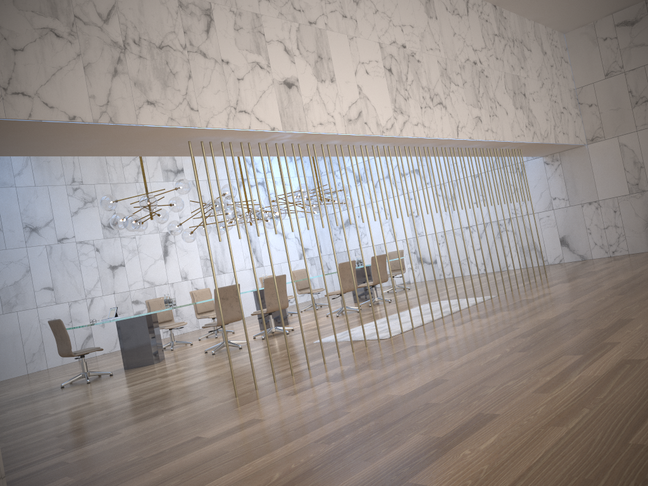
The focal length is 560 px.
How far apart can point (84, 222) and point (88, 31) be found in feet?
28.3

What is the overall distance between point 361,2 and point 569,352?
4994 mm

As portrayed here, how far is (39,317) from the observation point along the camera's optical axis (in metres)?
11.3

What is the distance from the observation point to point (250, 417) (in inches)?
173

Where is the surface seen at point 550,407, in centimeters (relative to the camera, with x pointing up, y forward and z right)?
(-97, 330, 133)

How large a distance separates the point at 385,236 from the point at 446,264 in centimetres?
212

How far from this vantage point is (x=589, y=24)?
11988mm

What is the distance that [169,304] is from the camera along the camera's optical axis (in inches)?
373

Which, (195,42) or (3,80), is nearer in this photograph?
(3,80)

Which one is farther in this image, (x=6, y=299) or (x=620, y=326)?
(x=6, y=299)

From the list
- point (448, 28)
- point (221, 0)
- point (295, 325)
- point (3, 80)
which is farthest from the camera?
point (295, 325)

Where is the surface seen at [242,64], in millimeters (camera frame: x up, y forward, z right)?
(1776, 5574, -808)

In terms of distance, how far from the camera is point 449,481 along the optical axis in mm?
2573

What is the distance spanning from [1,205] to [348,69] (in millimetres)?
8155

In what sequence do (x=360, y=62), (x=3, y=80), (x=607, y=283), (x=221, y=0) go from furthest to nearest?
(x=607, y=283) → (x=360, y=62) → (x=221, y=0) → (x=3, y=80)

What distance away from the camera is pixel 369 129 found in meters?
6.86

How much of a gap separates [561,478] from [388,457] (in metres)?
0.92

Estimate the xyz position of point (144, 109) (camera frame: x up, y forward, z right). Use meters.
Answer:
(1.13, 4.72, -1.51)

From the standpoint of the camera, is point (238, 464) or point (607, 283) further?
point (607, 283)

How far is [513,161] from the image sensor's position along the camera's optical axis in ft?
44.2

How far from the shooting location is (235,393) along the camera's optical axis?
5.24 meters

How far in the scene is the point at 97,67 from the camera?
4.48m

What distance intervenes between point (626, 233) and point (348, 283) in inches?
242
